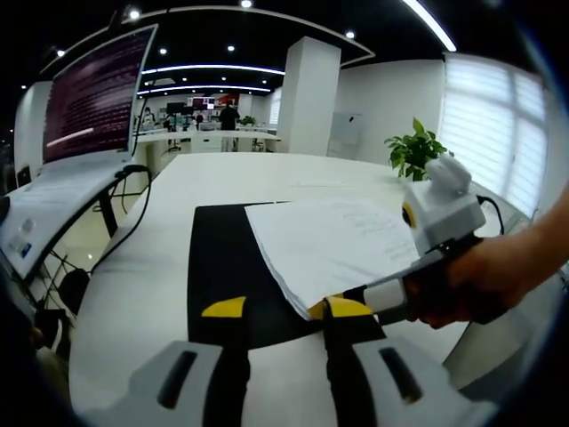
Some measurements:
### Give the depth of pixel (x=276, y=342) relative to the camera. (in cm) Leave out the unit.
15.4

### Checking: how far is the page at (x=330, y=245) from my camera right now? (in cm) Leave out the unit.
30.5

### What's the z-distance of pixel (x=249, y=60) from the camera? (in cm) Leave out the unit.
368.9

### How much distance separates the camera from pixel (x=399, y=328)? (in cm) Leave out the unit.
16.5

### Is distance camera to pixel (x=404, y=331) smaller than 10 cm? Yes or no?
no

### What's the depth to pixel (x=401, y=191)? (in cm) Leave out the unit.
74.2

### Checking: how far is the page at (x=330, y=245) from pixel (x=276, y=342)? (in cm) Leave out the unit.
18.7

